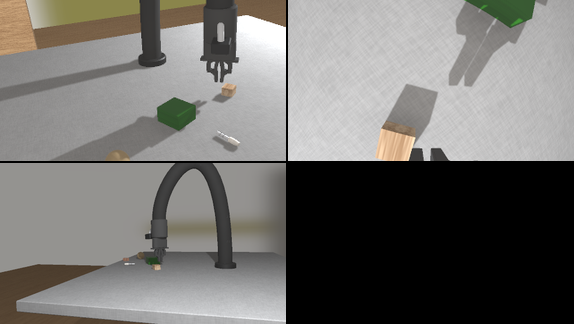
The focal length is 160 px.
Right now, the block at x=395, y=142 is 25 millimeters from the gripper tips.
